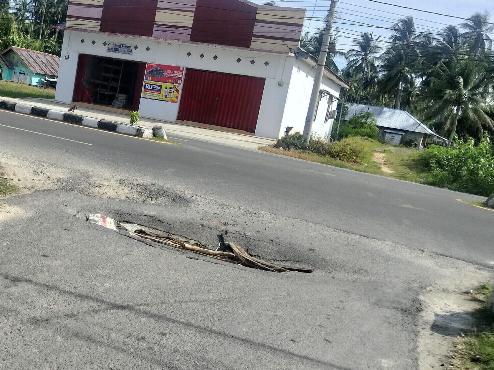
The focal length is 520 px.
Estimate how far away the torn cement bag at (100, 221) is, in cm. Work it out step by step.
Edge pixels: (86, 215), (116, 225)
True size ~ 37.1 cm
Size in the image = sqrt((116 - 86)**2 + (225 - 215)**2) = 32 px
Distance = focal length * true size / size in the image = 520 * 37.1 / 32 = 602.9 cm
